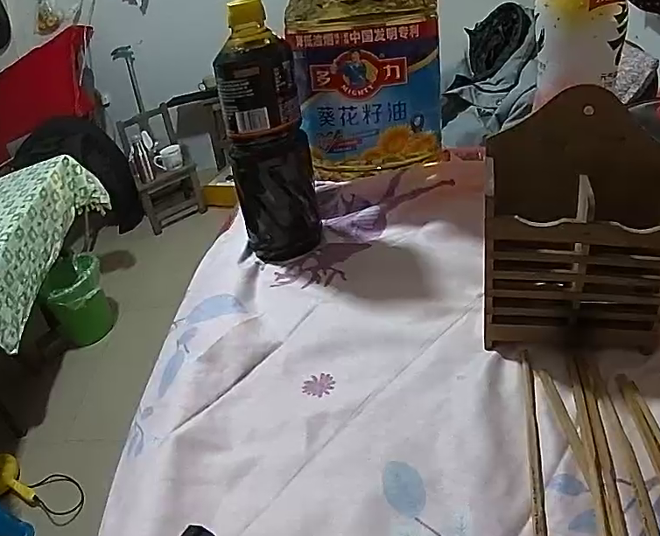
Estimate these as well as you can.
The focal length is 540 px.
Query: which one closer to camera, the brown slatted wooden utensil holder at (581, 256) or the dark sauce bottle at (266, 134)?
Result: the brown slatted wooden utensil holder
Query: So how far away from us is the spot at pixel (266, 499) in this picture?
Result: 32.8 centimetres
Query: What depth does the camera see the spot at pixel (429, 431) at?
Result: 35.3 centimetres
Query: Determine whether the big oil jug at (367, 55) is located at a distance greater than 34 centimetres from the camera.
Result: yep
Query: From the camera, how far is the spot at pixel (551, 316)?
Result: 38.0 centimetres
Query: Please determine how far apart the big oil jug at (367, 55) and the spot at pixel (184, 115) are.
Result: 234.1 centimetres
